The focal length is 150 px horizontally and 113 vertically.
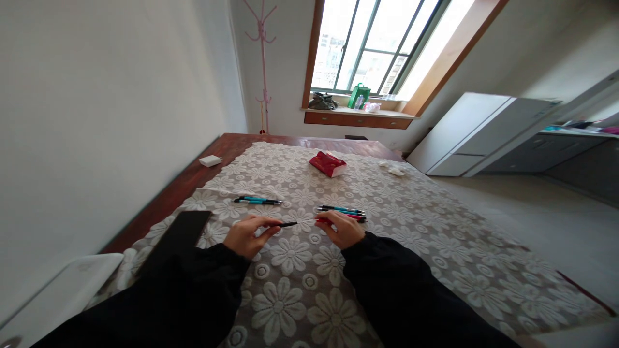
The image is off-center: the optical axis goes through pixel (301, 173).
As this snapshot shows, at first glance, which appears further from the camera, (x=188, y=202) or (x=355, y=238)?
(x=188, y=202)

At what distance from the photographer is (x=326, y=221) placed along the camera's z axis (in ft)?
1.092

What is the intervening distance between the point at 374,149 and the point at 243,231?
875 millimetres

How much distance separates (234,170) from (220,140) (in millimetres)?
350

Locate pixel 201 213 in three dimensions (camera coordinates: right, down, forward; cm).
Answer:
(-25.7, 13.7, 38.4)

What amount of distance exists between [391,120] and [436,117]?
1.613ft

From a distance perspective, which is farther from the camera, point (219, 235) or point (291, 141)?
point (291, 141)

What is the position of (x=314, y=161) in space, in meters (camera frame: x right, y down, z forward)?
(0.055, -0.066, 0.624)

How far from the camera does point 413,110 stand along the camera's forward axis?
5.966 ft

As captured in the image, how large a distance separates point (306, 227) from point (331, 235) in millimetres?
84

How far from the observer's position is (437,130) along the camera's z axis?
1.762 meters

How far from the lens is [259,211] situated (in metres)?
0.416

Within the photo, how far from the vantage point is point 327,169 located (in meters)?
0.569

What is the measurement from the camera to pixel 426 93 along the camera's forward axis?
1.665m

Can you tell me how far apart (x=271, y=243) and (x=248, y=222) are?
0.102m

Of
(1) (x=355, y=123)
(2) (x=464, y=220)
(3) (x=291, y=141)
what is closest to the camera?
(2) (x=464, y=220)

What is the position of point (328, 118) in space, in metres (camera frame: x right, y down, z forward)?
(0.321, -0.861, 1.785)

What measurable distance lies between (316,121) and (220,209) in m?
1.737

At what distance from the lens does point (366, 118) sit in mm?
1846

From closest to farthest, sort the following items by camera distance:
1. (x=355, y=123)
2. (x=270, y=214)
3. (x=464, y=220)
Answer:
(x=270, y=214)
(x=464, y=220)
(x=355, y=123)

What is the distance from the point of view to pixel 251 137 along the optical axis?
85.7cm

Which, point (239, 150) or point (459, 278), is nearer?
point (459, 278)

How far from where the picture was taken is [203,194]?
446mm
